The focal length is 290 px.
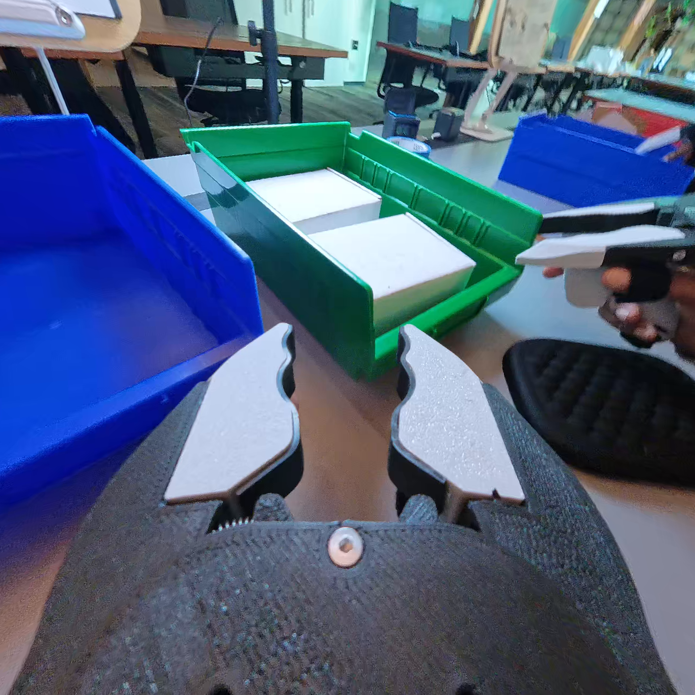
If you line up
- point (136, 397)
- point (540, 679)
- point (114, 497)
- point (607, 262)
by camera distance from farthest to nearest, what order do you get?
1. point (607, 262)
2. point (136, 397)
3. point (114, 497)
4. point (540, 679)

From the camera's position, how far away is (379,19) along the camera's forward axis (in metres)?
4.74

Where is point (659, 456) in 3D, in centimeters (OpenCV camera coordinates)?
(22.4, 7.8, 20.9)

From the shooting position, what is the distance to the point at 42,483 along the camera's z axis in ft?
0.49

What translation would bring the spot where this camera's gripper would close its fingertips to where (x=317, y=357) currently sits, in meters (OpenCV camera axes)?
(-0.026, 0.017, 0.109)

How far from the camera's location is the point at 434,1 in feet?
14.21

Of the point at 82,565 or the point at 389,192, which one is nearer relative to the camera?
the point at 82,565

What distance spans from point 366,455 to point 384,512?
0.119ft

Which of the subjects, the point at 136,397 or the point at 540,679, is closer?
the point at 540,679

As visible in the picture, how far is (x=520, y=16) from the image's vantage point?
70.5 centimetres

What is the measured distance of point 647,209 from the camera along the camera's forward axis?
0.23 m

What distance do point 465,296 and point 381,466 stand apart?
0.496ft

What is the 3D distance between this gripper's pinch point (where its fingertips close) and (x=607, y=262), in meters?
0.20

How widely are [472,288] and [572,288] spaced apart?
0.245 ft

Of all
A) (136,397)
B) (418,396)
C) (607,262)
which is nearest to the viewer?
(418,396)

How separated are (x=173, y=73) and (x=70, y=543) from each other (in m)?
1.79

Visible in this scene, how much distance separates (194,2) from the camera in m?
1.68

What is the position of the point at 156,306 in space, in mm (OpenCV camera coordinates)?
(-174, -37, 265)

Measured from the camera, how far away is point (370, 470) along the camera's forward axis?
196 mm

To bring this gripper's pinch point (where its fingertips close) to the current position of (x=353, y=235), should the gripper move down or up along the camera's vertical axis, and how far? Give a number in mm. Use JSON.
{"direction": "up", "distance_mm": 99}

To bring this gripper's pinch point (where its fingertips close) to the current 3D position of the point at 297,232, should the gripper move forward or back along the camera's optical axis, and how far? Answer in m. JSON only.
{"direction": "forward", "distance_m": 0.052}

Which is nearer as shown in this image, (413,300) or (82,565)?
(82,565)

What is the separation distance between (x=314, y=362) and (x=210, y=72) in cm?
191.7

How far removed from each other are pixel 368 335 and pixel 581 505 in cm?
13.5

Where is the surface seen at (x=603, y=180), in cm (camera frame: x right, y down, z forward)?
(45.2, -29.4, 51.4)

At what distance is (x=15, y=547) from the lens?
147mm

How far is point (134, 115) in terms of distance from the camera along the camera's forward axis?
4.811 ft
